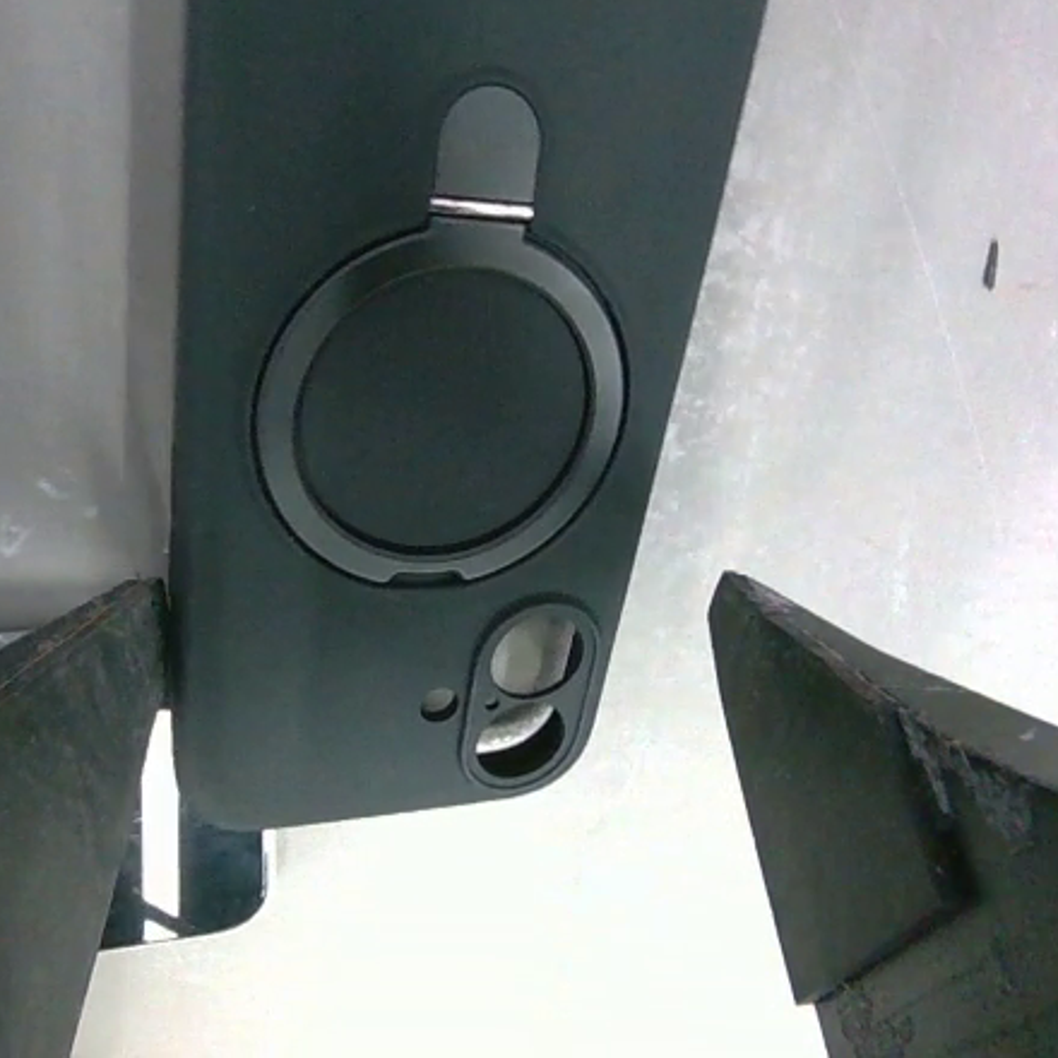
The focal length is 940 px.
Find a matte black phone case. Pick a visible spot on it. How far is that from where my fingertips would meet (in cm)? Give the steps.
Where the fingertips would meet: at (436, 603), depth ≈ 14.9 cm
Matte black phone case: at (347, 22), depth ≈ 11.0 cm
Ahead = object depth - fingertip depth = 11.0 - 14.9 = -3.9 cm
Right of the fingertips ≈ -1.1 cm
Down from the fingertips ≈ -7.3 cm
Distance = sqrt(ahead^2 + right^2 + down^2) = sqrt((-3.9)^2 + (-1.1)^2 + (-7.3)^2) = 8.3 cm
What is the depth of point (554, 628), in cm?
15.7
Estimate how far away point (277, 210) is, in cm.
11.6
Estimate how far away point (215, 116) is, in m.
0.110
